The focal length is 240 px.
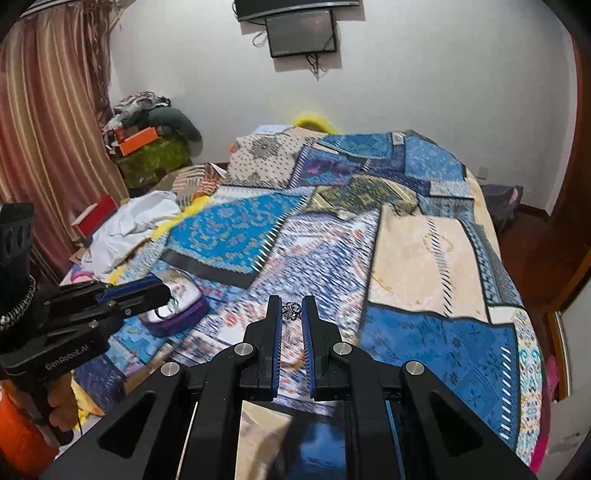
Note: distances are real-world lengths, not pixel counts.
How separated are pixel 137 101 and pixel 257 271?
1.784 m

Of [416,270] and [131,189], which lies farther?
[131,189]

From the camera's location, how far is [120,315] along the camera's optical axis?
0.122 meters

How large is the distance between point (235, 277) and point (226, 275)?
16 mm

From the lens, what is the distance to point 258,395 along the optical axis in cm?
6.4

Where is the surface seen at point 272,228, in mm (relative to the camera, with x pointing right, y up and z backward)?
(-41, 20, -408)

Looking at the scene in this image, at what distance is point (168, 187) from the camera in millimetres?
1103

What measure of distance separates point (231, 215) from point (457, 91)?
151.0 cm

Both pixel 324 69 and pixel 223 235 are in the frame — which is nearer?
pixel 223 235

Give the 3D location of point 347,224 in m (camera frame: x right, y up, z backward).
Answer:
(0.077, 0.022, -0.339)

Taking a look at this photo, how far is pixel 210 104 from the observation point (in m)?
1.451

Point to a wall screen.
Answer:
(301,32)

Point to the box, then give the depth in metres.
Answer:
(180, 308), 0.270 metres

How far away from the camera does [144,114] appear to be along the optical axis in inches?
48.50

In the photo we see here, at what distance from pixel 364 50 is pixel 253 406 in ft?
5.153

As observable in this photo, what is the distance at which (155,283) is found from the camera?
0.160 meters

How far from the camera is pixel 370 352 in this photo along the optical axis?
19.3cm

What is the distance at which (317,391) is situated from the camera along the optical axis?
0.214 ft
